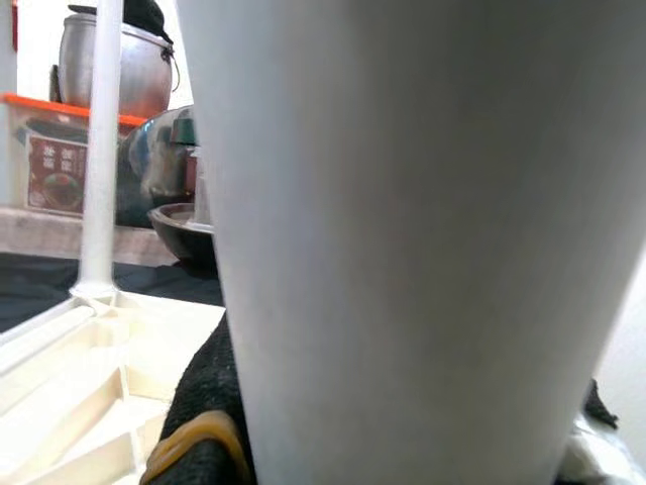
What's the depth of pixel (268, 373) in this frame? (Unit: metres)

0.060 m from the camera.

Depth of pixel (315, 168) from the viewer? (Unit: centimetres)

4.6 cm, roughly.

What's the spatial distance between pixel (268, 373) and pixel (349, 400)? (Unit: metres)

0.013 m or so.

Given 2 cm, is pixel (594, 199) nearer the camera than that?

No

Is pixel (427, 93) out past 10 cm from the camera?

No

